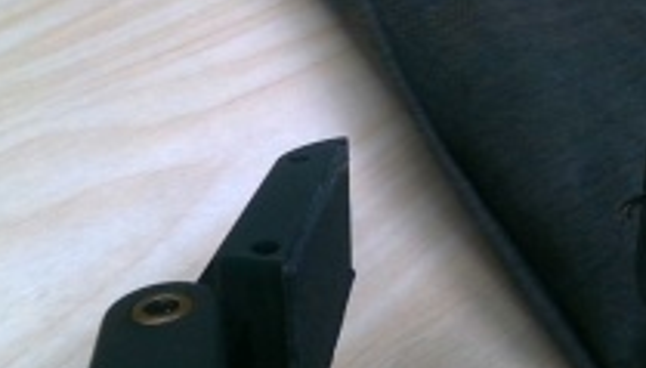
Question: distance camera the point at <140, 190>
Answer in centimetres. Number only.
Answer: 15.4

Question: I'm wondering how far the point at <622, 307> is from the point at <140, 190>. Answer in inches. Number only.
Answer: 4.1

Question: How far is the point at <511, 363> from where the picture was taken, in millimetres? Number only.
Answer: 136

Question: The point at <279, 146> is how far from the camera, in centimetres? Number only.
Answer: 16.1

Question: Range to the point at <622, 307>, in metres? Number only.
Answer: 0.124

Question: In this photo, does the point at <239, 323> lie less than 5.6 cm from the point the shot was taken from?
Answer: No.

